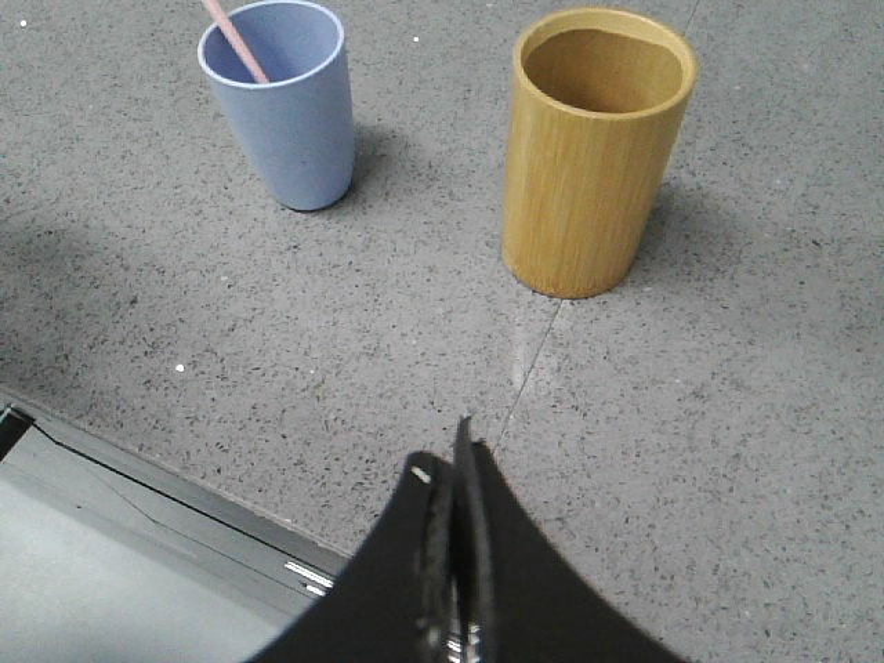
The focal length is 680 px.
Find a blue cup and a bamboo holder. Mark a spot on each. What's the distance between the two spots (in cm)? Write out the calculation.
Blue cup: pixel (290, 120), depth ≈ 36.5 cm
Bamboo holder: pixel (602, 76), depth ≈ 35.0 cm
Difference in the image plane ≈ 16.4 cm
Depth difference = 36.5 - 35.0 = 1.5 cm
Distance = sqrt(difference in the image plane^2 + depth difference^2) = sqrt(16.4^2 + 1.5^2) = 16.5 cm
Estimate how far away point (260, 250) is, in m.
0.42
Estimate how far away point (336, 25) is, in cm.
37.1
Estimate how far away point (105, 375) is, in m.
0.37
